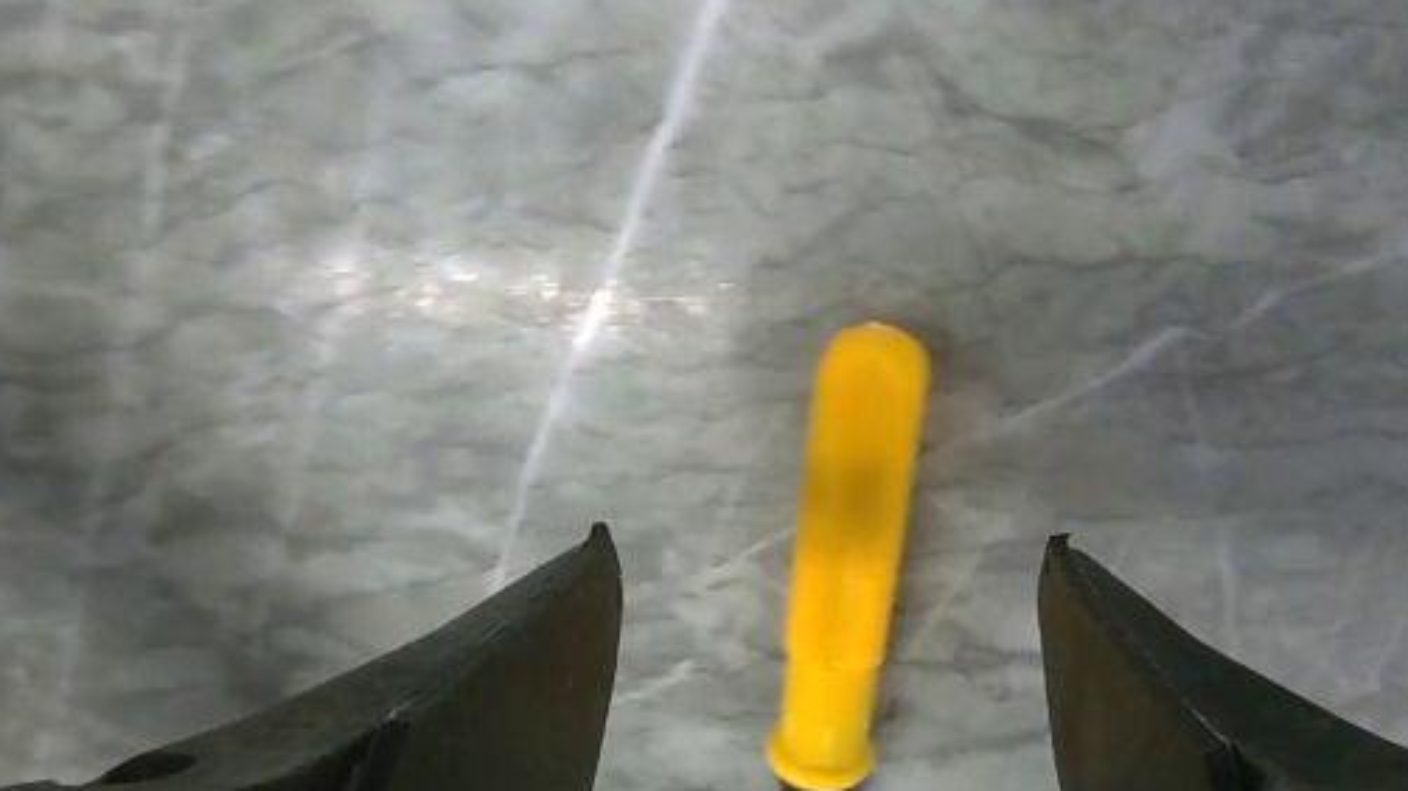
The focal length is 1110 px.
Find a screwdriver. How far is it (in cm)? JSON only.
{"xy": [848, 565], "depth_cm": 17.4}
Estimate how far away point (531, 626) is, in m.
0.117
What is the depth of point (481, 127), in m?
0.169
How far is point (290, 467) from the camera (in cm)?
19.8
